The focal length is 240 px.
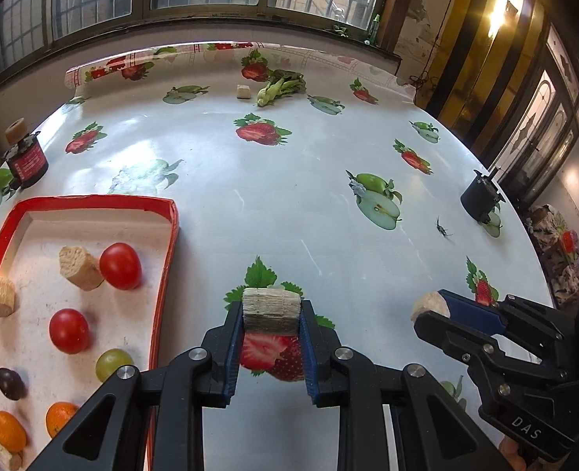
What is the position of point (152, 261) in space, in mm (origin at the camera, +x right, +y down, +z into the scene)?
(-105, 20, 164)

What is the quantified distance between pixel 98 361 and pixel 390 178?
0.364 meters

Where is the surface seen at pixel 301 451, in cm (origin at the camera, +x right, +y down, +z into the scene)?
(1.2, 14.0, 11.0)

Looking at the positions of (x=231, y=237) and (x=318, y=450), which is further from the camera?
(x=231, y=237)

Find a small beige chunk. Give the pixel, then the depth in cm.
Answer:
[243,92], 35.6 cm

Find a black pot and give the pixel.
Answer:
(480, 198)

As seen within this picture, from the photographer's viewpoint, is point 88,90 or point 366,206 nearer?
point 366,206

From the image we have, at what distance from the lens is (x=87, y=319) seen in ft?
0.403

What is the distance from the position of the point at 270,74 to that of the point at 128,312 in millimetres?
512

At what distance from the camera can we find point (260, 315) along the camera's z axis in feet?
0.354

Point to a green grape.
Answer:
(114,363)

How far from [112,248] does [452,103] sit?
154.8 cm

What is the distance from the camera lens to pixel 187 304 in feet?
0.509

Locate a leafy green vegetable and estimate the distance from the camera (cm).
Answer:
[280,88], 37.7 cm

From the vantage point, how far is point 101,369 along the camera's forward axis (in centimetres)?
9.3

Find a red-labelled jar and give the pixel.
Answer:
[27,162]

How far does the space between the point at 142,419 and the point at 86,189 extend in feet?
0.824

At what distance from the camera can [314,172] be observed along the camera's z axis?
272 millimetres

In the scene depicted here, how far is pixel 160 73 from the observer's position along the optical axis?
1.218ft

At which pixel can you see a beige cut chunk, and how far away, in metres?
(271, 312), 0.109 metres

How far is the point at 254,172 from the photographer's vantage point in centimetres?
25.1

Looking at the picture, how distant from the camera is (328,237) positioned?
21.9 cm

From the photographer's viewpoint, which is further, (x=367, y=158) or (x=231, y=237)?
(x=367, y=158)
